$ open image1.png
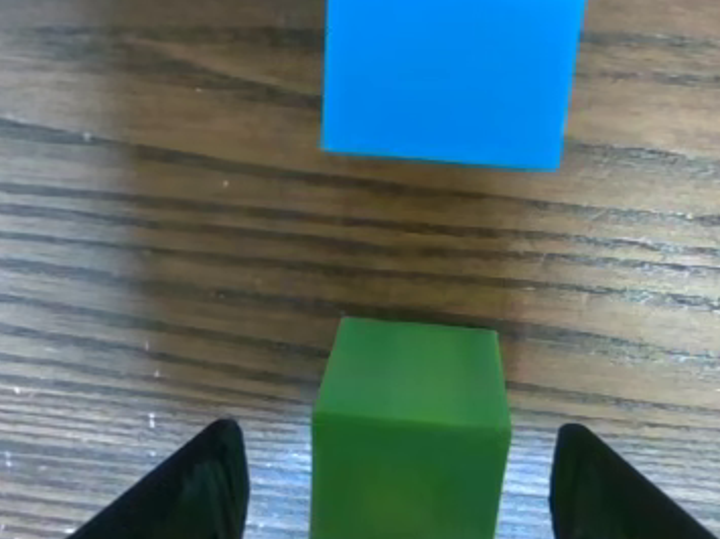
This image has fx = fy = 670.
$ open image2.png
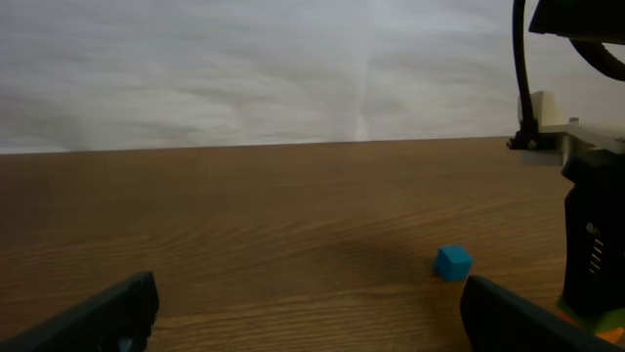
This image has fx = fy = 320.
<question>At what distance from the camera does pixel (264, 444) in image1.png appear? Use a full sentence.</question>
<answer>From the lens, pixel (264, 444) in image1.png is about 12.1 centimeters away.</answer>
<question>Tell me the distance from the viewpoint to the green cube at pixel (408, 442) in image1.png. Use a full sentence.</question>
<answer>The green cube at pixel (408, 442) in image1.png lies at roughly 8.4 centimeters from the camera.</answer>
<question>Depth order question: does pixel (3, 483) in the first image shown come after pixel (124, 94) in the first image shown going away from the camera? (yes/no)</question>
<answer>yes</answer>
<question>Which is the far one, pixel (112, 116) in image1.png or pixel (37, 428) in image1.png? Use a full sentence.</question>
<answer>From the camera's viewpoint, the farther of pixel (112, 116) in image1.png and pixel (37, 428) in image1.png is pixel (37, 428) in image1.png.</answer>
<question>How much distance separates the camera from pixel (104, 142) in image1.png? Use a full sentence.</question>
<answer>The range from the camera to pixel (104, 142) in image1.png is 10.3 centimeters.</answer>
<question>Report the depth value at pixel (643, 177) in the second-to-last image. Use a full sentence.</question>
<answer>Pixel (643, 177) in the second-to-last image has a depth from the camera of 9.5 centimeters.</answer>
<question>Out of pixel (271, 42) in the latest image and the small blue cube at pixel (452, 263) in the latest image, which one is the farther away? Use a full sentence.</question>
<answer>Between pixel (271, 42) in the latest image and the small blue cube at pixel (452, 263) in the latest image, the object deeper in the scene is pixel (271, 42) in the latest image.</answer>
